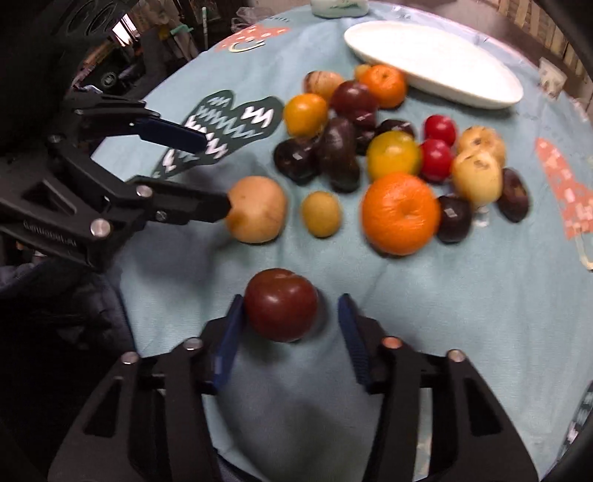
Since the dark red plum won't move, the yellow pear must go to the left in the image to meet it.
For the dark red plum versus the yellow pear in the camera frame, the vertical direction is down.
